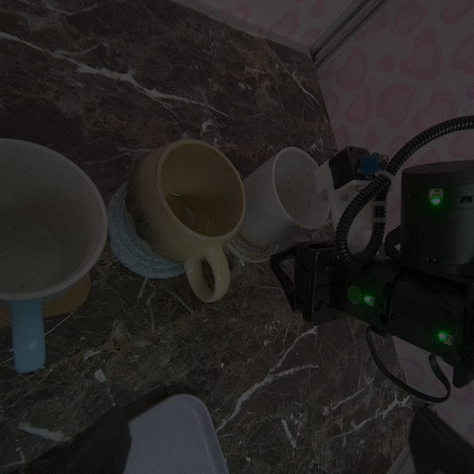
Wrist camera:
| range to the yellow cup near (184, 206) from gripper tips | 27.4 cm |
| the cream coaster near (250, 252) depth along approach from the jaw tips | 28.2 cm |
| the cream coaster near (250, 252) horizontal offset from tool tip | Left: 1.7 cm |
